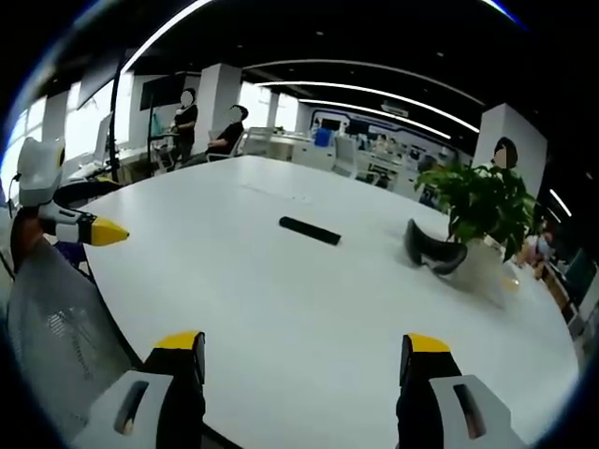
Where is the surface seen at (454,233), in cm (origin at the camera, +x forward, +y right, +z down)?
(39.1, 38.8, -1.8)

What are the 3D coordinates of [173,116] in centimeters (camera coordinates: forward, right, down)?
(164.1, -151.5, -147.6)

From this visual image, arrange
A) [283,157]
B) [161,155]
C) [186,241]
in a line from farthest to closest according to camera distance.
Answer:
1. [283,157]
2. [161,155]
3. [186,241]

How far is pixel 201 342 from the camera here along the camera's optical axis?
0.088m

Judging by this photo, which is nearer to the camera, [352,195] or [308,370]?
[308,370]

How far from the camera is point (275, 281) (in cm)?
31.3

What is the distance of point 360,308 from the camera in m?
0.286

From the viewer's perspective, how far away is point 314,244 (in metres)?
0.423

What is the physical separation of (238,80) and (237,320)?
4.518m

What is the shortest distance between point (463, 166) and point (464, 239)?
0.211 meters

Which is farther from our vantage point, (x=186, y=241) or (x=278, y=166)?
(x=278, y=166)

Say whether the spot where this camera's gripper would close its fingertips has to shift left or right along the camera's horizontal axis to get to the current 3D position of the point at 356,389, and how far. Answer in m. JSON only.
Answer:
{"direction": "right", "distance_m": 0.052}

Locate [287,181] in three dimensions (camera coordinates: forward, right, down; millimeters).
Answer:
(818, -56, -254)

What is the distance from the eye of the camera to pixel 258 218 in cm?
48.9

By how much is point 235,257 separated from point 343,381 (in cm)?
26.9

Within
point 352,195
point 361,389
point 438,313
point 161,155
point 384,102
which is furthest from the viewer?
point 384,102

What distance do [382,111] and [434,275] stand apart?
5.432 metres

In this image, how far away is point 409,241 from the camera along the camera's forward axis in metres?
0.397

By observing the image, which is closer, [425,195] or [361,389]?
[361,389]

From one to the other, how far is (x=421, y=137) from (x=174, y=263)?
5599 mm

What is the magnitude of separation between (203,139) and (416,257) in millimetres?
3939

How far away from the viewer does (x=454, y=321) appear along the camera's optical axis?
10.46 inches

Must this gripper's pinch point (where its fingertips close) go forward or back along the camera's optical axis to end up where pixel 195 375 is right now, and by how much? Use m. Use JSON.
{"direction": "back", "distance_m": 0.067}

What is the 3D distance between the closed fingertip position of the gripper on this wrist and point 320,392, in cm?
12.0

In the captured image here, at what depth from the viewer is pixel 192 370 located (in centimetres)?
6.1

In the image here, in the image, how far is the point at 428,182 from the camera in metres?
0.454

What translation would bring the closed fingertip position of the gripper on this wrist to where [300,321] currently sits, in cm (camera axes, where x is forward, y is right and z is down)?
(12.6, -1.1, 5.5)
